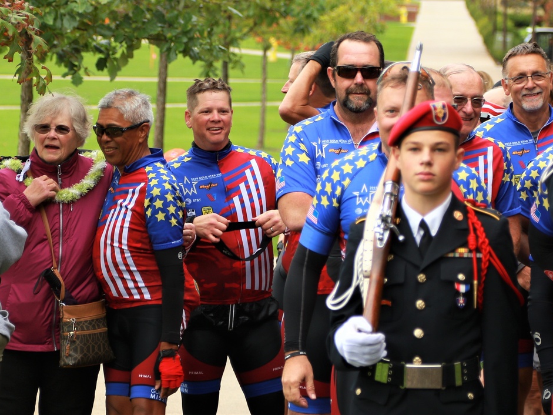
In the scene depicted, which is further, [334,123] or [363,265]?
[334,123]

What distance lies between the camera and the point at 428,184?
18.5 ft

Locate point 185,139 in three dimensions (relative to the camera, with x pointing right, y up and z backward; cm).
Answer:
(-272, 206, -5075)

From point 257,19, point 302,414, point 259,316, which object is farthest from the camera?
point 257,19

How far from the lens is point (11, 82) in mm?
71451

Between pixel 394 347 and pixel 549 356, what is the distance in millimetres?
1750

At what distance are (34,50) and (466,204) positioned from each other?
14.2ft

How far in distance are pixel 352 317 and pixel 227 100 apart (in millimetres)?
5090

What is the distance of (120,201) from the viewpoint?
906cm

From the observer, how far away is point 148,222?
8.89 meters

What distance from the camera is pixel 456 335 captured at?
585cm

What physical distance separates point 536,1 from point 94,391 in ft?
160

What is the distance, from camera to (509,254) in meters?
5.96

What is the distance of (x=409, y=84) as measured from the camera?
626 cm

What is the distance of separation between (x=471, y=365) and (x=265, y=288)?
14.9 feet

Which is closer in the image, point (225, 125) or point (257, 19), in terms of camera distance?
point (225, 125)

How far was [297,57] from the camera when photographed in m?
11.7

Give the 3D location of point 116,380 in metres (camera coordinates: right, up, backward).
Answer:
(-0.86, -0.93, -9.04)

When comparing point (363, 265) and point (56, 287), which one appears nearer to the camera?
point (363, 265)

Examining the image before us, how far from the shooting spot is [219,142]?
10270 mm

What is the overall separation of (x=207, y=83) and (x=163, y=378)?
2.57 m

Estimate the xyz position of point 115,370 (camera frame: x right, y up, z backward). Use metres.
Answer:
(-0.87, -0.88, -9.08)

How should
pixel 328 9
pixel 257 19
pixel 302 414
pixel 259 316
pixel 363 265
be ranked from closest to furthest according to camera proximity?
pixel 363 265
pixel 302 414
pixel 259 316
pixel 257 19
pixel 328 9
